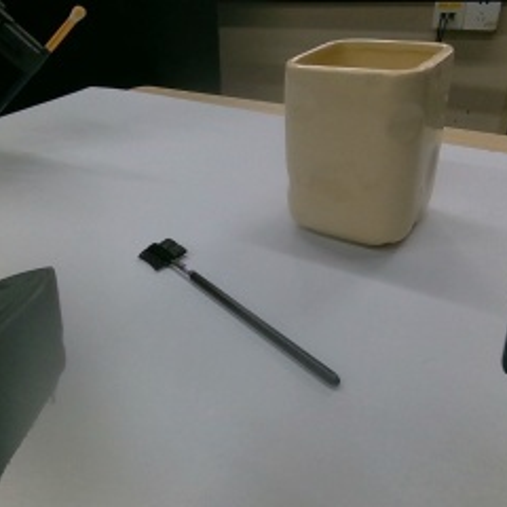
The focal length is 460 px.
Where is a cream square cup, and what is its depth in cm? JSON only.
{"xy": [366, 85], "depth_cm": 23.9}
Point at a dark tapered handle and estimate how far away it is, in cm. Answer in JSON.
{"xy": [313, 364], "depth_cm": 21.8}
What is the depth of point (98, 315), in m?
0.26
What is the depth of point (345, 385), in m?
0.21
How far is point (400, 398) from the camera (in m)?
0.20
